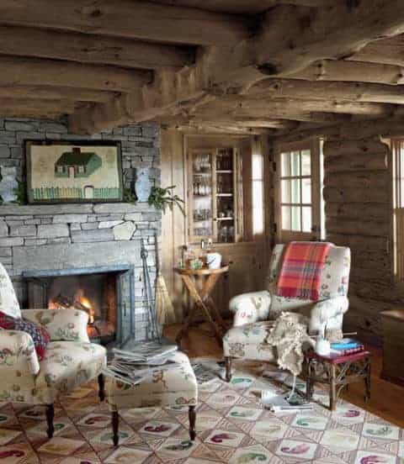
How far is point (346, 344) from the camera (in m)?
3.912
